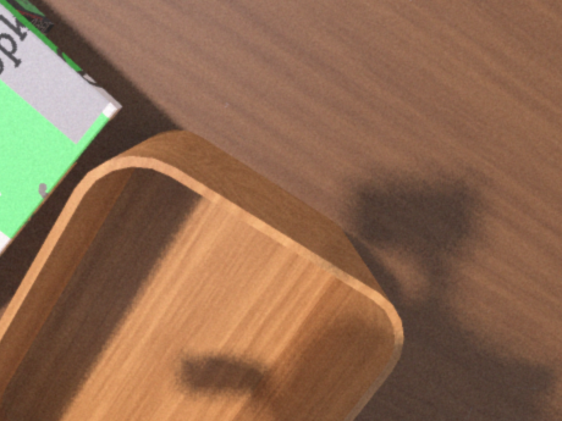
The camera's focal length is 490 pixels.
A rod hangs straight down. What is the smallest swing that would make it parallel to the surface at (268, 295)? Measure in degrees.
90

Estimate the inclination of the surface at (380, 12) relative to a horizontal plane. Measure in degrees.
0

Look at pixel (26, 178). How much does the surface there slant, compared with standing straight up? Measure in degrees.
78

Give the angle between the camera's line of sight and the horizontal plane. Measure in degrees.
75

